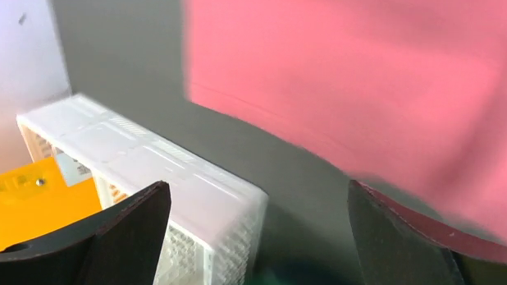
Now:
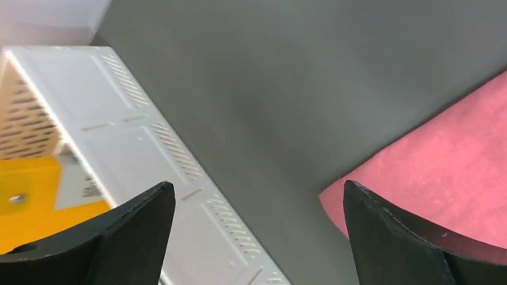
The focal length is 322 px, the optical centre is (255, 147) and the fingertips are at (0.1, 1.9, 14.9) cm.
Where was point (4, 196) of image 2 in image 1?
[31, 181]
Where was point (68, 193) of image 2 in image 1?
[69, 173]
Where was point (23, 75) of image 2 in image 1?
[26, 125]
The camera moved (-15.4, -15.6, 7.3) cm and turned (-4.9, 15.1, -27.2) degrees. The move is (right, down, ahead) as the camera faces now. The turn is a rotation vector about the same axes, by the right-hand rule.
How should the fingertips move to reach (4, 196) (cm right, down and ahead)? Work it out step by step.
Match in image 1: (31, 181)
Lens distortion: small
With the camera's turn undone = (31, 181) rotated by (4.9, -15.1, 27.2) degrees = (-108, 0)
Shift in y = 0 - 196 = -196 px
Pixels from centre = 0 - 147 = -147 px
Depth = (focal length * move down - pixels from centre * move ahead) / shift = (322 * (-15.6) - (-147) * 7.3) / (-196) = (-5023.2 - (-1073.1)) / (-196) = -3950.1 / (-196) = 20.2 cm
Right of the camera ~ -16.0 cm
Down from the camera ~ 3.1 cm
From the fingertips = (right, down, depth) - fingertips = (-16.0, 3.1, 20.2) - (0.1, 1.9, 14.9) = (-16.1, 1.2, 5.3) cm
Would closing now pinch that exact spot? no
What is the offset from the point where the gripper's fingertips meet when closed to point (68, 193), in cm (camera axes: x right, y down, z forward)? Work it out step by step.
Match in image 1: (69, 173)
Lens distortion: small
With the camera's turn undone = (69, 173) rotated by (4.9, -15.1, 27.2) degrees = (-49, 18)
Shift in y = 18 - 193 = -175 px
Pixels from centre = 18 - 147 = -129 px
Depth = (focal length * move down - pixels from centre * move ahead) / shift = (322 * (-15.6) - (-129) * 7.3) / (-175) = (-5023.2 - (-941.7)) / (-175) = -4081.5 / (-175) = 23.3 cm
Right of the camera ~ -13.7 cm
Down from the camera ~ 3.4 cm
From the fingertips = (right, down, depth) - fingertips = (-13.7, 3.4, 23.3) - (0.1, 1.9, 14.9) = (-13.8, 1.5, 8.4) cm
Would closing now pinch that exact spot? no
